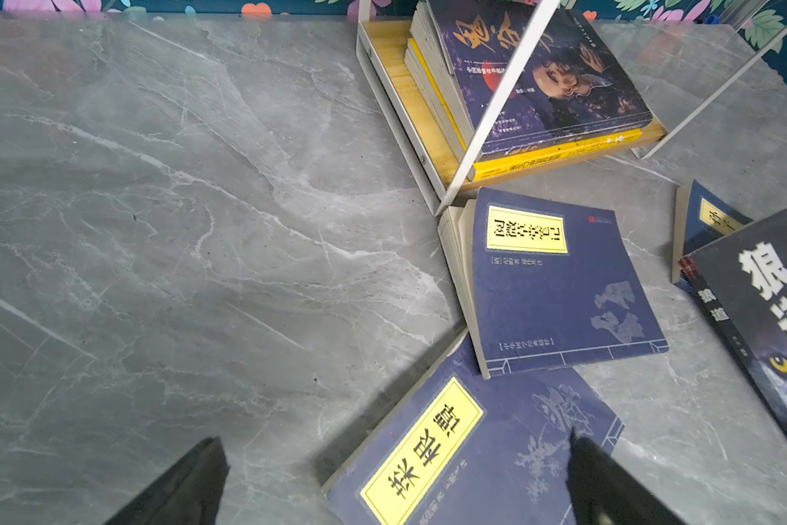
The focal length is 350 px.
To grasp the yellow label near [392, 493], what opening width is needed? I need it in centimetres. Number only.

3.1

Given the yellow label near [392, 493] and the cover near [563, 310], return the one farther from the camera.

cover

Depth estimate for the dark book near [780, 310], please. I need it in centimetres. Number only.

32.4

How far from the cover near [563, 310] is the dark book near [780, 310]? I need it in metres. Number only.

0.225

